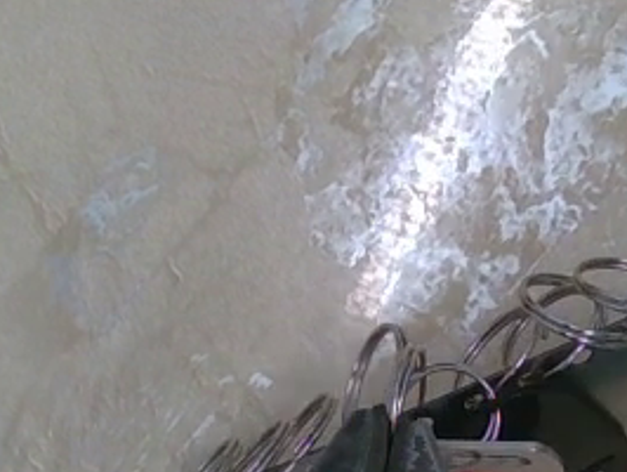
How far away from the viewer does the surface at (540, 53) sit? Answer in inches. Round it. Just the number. 9
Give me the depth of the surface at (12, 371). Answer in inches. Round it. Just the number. 9
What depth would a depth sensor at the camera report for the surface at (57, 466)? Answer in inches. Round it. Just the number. 9
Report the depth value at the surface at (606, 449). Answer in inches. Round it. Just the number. 6
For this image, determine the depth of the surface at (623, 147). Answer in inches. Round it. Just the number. 9
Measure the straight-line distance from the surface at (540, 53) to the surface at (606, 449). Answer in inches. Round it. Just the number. 4
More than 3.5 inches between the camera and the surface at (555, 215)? yes
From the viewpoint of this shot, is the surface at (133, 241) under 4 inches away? no
